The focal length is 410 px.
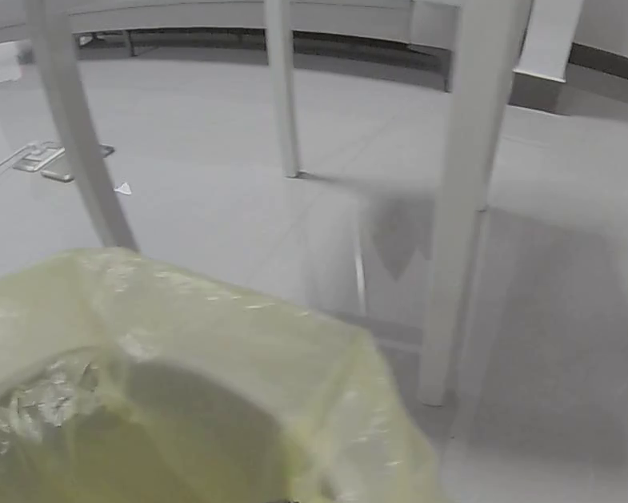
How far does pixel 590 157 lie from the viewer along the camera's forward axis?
78.3 cm

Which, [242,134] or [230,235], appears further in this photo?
[242,134]

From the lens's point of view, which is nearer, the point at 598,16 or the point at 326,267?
the point at 326,267

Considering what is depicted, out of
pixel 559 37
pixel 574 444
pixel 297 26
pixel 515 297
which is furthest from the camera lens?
pixel 297 26

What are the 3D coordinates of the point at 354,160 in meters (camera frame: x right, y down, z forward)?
(0.071, -0.172, 0.800)

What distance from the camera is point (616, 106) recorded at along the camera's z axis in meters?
1.058

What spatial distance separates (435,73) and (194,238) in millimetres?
946

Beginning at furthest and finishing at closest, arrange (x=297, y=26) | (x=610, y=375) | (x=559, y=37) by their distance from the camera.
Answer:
1. (x=297, y=26)
2. (x=559, y=37)
3. (x=610, y=375)

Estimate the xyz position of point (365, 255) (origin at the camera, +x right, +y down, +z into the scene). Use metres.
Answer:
(0.069, 0.005, 0.583)

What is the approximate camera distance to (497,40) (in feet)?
0.600

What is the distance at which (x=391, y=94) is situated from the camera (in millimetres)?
1085

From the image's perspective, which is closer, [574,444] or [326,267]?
[574,444]

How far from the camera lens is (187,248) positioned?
2.108 feet

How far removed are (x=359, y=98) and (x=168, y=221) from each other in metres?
0.597

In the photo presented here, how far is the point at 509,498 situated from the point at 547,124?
3.062 ft

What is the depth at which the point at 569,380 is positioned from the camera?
0.378 metres

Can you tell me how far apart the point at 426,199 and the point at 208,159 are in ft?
1.441

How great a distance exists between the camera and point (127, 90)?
1.296 metres

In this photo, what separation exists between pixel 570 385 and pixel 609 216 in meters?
0.399

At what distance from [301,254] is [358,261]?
0.267ft

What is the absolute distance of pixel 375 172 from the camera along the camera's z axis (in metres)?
0.759

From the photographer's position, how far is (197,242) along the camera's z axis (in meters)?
0.652

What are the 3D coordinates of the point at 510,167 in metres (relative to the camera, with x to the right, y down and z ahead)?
(0.370, -0.174, 0.750)
